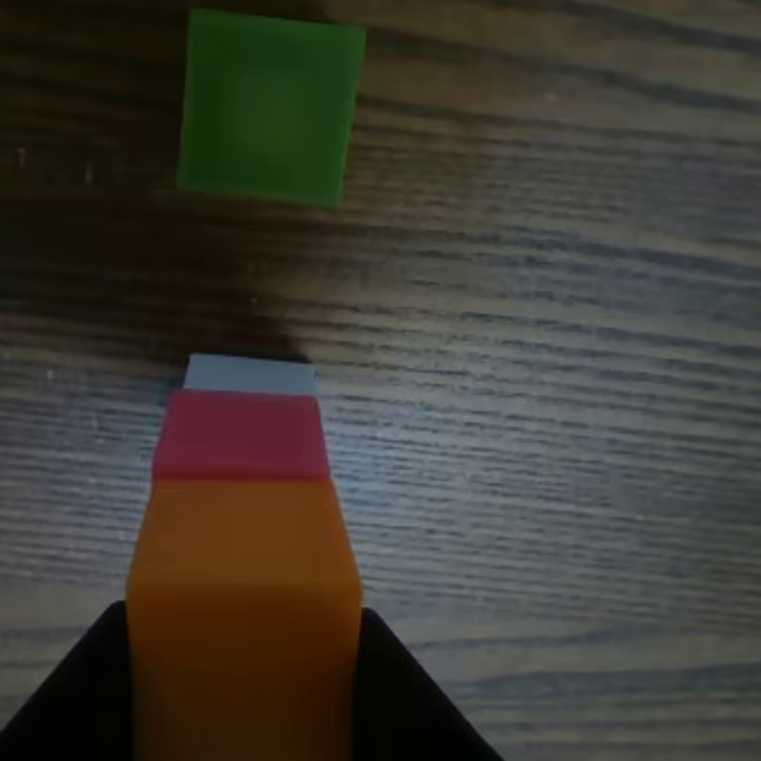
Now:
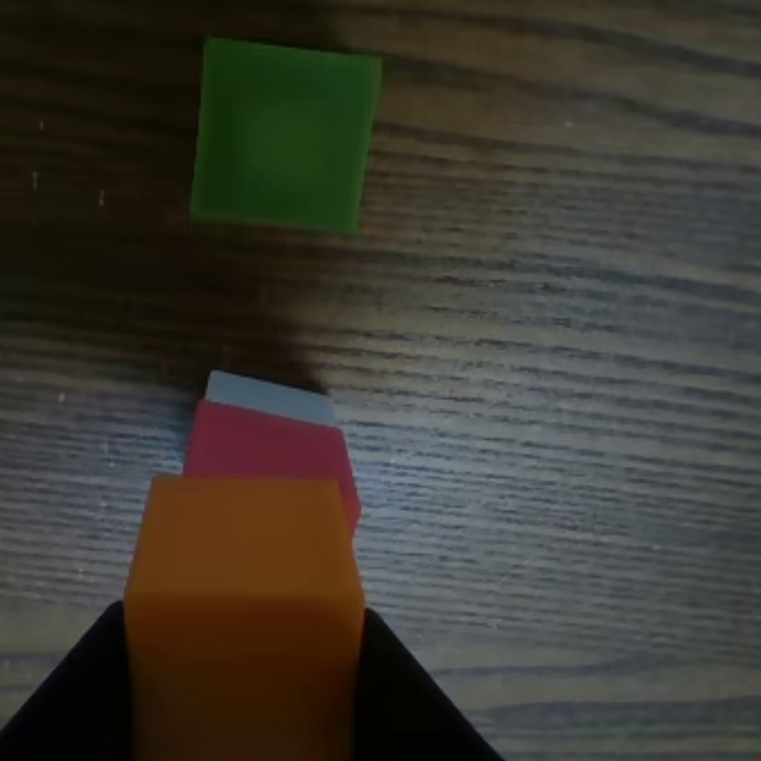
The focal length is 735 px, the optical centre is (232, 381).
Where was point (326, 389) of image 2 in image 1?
[313, 363]
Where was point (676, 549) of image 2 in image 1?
[658, 520]
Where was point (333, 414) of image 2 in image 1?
[318, 390]
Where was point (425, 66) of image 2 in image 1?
[409, 40]
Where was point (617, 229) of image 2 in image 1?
[599, 202]
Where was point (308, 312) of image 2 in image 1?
[294, 287]
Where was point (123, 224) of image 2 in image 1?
[110, 200]
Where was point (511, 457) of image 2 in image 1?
[496, 430]
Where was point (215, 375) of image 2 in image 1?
[196, 359]
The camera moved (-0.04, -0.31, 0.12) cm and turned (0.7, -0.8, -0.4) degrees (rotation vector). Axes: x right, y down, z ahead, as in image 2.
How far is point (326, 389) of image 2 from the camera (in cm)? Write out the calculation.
Match in image 1: (313, 363)
Lens distortion: small
Corrected for the turn = (313, 363) rotated by (-0.7, 0.8, 0.4) degrees = (323, 373)
Shift in y = 373 - 389 = -16 px
Pixels from centre = 373 - 381 = -8 px
Depth = (focal length × move down - pixels from centre × move ahead) / shift = (735 × (-0.31) - (-8) × 0.12) / (-16) = (-227.85 - (-0.96)) / (-16) = -226.89 / (-16) = 14.2 cm
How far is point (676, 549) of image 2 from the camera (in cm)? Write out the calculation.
Match in image 1: (658, 520)
Lens distortion: small
Corrected for the turn = (658, 520) rotated by (-0.7, 0.8, 0.4) degrees = (672, 534)
Shift in y = 534 - 549 = -15 px
Pixels from centre = 534 - 381 = 153 px
Depth = (focal length × move down - pixels from centre × move ahead) / shift = (735 × (-0.31) - 153 × 0.12) / (-15) = (-227.85 - 18.36) / (-15) = -246.21 / (-15) = 16.4 cm
